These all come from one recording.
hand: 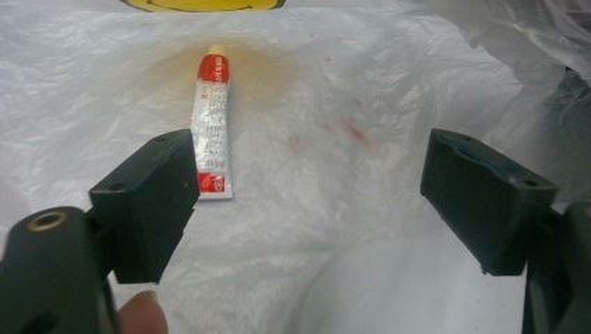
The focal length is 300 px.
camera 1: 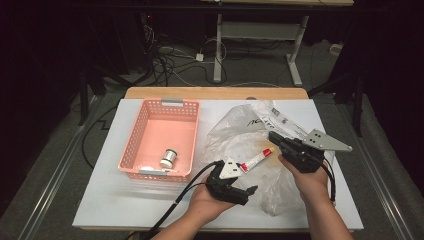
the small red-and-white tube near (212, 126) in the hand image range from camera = 19.6 cm
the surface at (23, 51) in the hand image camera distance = 23.6 cm
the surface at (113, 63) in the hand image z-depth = 24.1 cm
